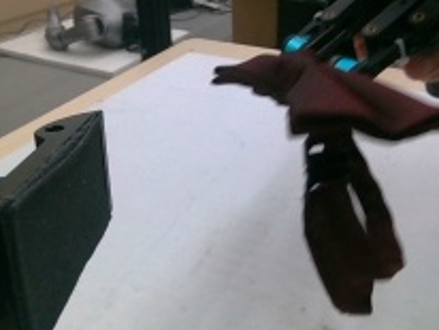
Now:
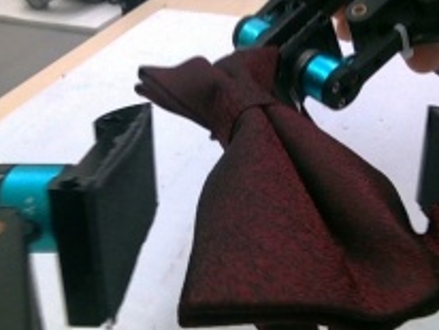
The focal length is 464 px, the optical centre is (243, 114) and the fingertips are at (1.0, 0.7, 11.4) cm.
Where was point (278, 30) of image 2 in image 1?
[315, 42]
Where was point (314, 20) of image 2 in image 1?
[340, 35]
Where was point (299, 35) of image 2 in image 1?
[329, 44]
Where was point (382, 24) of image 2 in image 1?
[387, 39]
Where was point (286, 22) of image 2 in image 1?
[321, 36]
